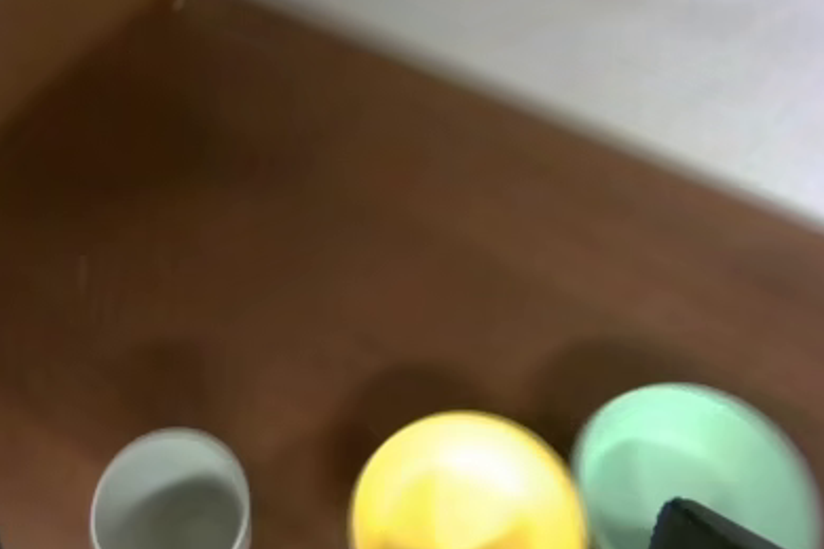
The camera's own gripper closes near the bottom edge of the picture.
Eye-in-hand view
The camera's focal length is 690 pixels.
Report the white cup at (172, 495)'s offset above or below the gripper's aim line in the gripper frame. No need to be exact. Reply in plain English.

Move the gripper 8 inches down.

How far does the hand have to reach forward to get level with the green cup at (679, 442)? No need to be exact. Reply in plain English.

Roughly 10 inches.

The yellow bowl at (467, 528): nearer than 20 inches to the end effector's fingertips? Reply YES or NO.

YES.

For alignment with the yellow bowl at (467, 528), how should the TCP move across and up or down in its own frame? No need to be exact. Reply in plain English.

Move 3 inches right and 9 inches down.

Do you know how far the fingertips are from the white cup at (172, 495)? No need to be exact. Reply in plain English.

I'd put it at 13 inches.

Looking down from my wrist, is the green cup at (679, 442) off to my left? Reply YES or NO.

NO.

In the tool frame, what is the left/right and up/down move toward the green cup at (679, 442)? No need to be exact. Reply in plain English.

It's 8 inches right and 7 inches down.

